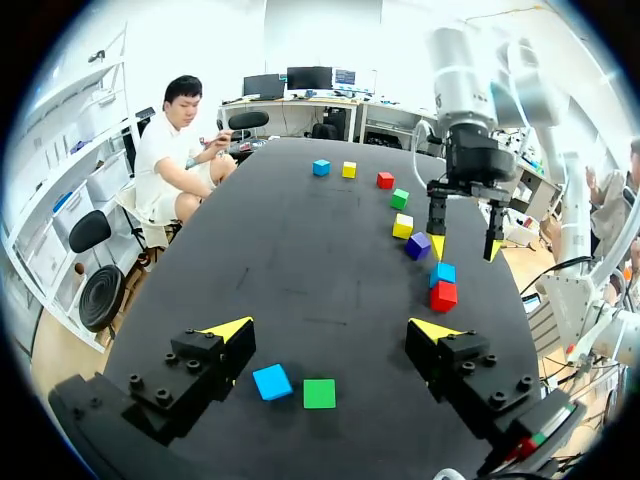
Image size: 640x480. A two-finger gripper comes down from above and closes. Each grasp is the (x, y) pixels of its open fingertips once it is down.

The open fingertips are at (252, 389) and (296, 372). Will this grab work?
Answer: Yes

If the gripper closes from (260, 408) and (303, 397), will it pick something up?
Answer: No

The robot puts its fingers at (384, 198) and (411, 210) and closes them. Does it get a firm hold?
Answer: Yes

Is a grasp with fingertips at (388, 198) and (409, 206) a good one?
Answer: Yes

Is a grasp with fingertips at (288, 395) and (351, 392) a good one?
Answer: No

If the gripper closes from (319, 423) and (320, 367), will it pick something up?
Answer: Yes

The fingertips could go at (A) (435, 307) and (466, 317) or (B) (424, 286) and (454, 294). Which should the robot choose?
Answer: B

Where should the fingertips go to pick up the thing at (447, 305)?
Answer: [[418, 280], [460, 301]]

